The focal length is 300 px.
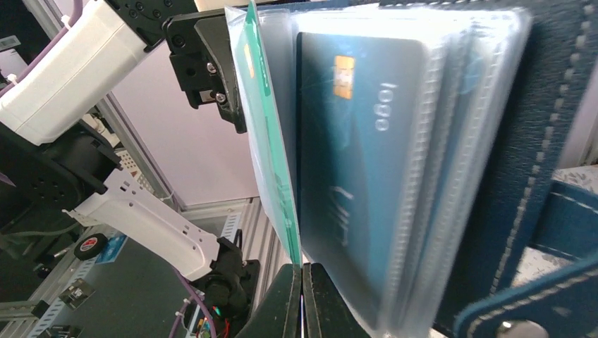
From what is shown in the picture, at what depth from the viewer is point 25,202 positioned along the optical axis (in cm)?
172.0

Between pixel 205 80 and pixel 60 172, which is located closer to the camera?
pixel 205 80

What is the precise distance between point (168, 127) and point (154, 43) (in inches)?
18.54

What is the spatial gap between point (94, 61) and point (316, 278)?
305mm

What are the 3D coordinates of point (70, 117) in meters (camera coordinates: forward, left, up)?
(0.311, 0.239, 0.057)

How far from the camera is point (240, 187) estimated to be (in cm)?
80.4

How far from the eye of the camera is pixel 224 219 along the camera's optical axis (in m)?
0.780

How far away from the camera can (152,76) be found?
0.629 meters

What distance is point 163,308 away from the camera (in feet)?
1.977

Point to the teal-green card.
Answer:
(271, 141)

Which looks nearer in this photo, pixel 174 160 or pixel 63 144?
pixel 63 144

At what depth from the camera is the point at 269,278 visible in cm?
60.9

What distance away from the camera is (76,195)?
34.5cm

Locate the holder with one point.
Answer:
(543, 176)

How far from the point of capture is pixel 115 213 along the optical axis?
1.268 feet

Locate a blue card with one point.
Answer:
(359, 141)

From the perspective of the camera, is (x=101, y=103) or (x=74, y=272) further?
(x=74, y=272)

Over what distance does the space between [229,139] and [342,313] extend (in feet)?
2.238

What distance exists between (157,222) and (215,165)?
36.0 centimetres

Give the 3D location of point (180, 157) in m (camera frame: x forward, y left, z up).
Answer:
(0.753, 0.298, 0.036)
